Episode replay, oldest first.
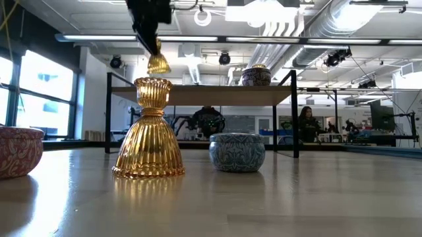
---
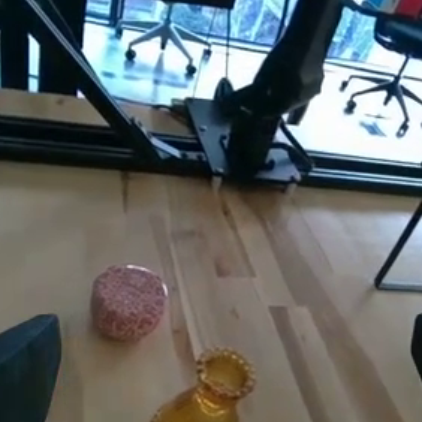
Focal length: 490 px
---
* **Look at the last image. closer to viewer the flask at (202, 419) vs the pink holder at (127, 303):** The flask
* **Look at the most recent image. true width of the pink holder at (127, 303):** 62 millimetres
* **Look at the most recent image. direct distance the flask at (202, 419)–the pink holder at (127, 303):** 119 millimetres
